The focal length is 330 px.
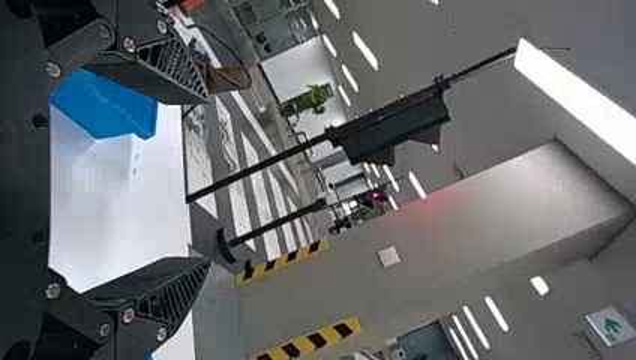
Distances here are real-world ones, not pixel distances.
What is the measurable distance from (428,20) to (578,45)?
209.0 centimetres

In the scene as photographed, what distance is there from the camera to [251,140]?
5534 millimetres

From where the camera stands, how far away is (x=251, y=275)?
2.55m

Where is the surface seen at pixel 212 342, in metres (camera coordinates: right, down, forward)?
(-0.648, 0.963, 1.894)

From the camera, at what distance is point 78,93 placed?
0.41m

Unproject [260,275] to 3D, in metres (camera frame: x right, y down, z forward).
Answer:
(-0.487, 0.752, 2.525)

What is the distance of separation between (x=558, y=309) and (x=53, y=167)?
4489 millimetres

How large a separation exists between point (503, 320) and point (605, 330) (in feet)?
11.09

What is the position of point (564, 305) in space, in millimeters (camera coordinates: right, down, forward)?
(2511, 1318, 3352)

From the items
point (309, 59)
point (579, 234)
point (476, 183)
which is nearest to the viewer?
point (579, 234)

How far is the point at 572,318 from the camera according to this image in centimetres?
331.4

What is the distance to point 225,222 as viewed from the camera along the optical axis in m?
2.87

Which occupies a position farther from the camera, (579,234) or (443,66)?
(443,66)

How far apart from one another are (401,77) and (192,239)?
4500 mm

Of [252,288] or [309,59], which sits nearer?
[252,288]

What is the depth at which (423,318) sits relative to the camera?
8.113ft

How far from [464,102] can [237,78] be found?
8.509 feet

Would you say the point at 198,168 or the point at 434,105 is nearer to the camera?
the point at 434,105

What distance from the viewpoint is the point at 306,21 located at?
30.892 ft

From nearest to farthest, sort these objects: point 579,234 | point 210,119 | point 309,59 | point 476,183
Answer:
1. point 579,234
2. point 476,183
3. point 210,119
4. point 309,59

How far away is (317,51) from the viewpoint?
31.544 feet

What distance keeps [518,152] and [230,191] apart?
9.260ft

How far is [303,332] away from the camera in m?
2.18
